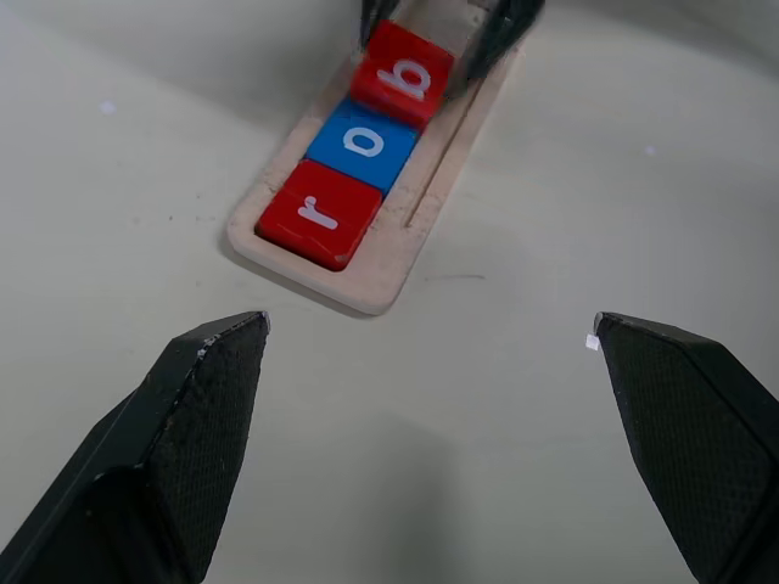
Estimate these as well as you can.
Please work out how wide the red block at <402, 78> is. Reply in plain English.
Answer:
The width of the red block at <402, 78> is 32 millimeters.
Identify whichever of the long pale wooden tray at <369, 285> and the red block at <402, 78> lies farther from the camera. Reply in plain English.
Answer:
Of the pair the long pale wooden tray at <369, 285> and the red block at <402, 78>, the one farther out is the red block.
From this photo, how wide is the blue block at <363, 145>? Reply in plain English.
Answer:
To fit around the blue block at <363, 145>, the fingers should spread 32 millimeters.
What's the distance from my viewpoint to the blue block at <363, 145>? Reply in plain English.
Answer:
The camera is separated from the blue block at <363, 145> by 168 millimeters.
